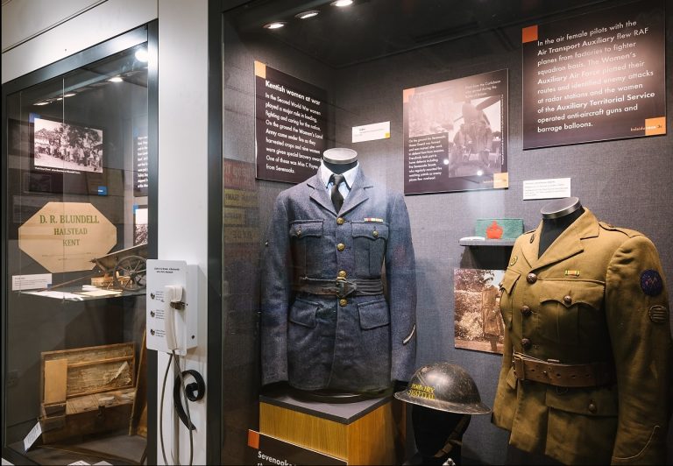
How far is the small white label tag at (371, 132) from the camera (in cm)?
169.7
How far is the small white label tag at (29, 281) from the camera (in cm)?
264.5
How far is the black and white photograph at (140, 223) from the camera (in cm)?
208.8
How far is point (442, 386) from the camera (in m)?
1.47
